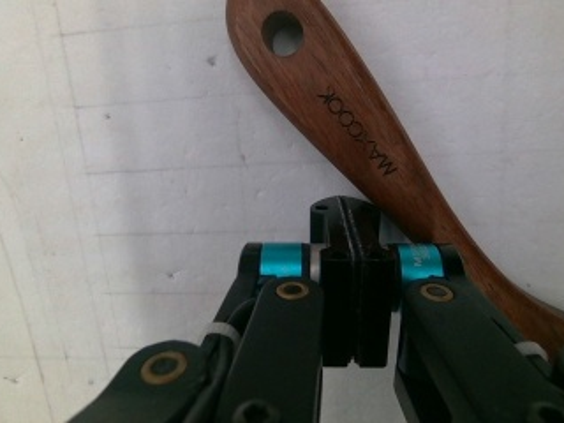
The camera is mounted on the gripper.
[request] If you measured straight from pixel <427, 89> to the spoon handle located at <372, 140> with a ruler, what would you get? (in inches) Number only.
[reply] 0.9
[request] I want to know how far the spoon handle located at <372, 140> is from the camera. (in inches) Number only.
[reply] 3.6
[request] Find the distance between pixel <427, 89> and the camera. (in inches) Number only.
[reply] 3.9
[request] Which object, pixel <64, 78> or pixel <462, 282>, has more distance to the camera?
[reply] pixel <64, 78>
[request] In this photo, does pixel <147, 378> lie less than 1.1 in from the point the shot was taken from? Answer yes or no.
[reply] no
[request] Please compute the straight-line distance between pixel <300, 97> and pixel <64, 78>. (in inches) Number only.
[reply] 2.8
